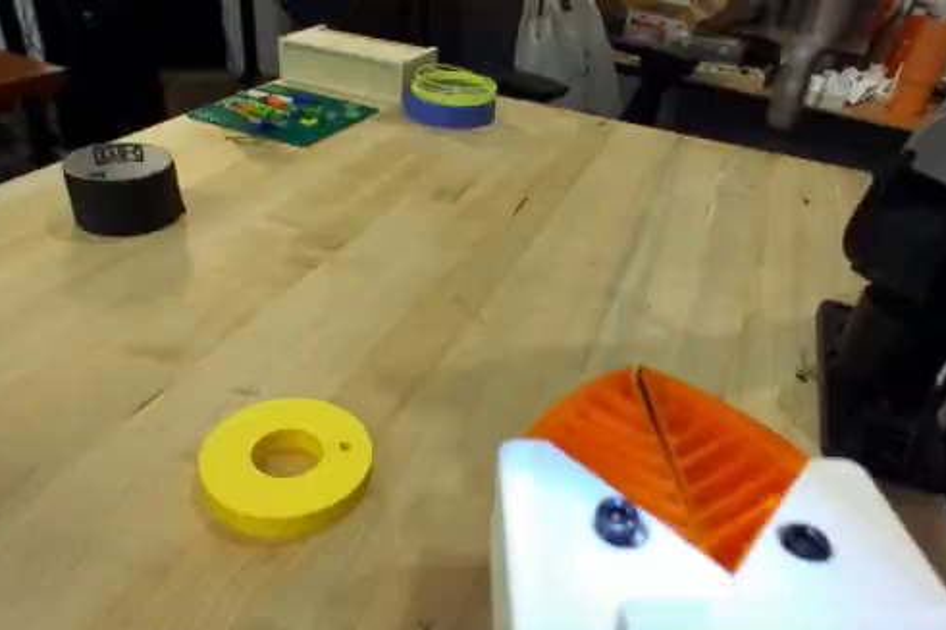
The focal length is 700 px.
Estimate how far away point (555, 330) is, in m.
0.514
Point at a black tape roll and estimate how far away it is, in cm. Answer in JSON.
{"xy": [122, 183], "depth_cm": 54.6}
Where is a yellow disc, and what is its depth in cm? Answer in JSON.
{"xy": [272, 507], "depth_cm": 33.7}
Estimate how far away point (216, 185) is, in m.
0.660
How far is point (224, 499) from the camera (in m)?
0.338
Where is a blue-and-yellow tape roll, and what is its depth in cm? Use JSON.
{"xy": [447, 95], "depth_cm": 86.1}
